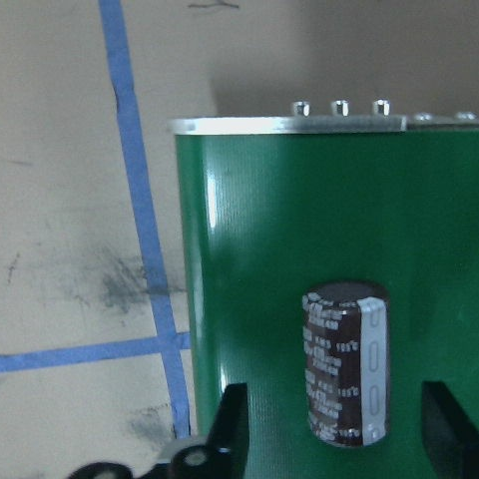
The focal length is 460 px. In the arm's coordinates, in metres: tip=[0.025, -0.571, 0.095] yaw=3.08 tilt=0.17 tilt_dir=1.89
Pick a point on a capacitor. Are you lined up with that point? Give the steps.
Capacitor: pixel (346, 328)
Spot straight below the gripper: (329, 391)
Offset right in the image ≈ 0.006 m
Offset up in the image ≈ 0.025 m
Image right, in the arm's axes = (cos(yaw), sin(yaw)) = (cos(3.08), sin(3.08)) = (-0.998, 0.062)
Image up, in the arm's axes = (-sin(yaw), cos(yaw)) = (-0.062, -0.998)
Move = offset right · image right + offset up · image up = 0.006 · (-0.998, 0.062) + 0.025 · (-0.062, -0.998) = (-0.008, -0.025) m
Goal = tip + move = (0.025, -0.571) + (-0.008, -0.025) = (0.017, -0.596) m
Length of the move = √((-0.008)² + (-0.025)²) = 0.026 m
Lined up (within 0.02 m)? 0.026 ≥ 0.02, so no
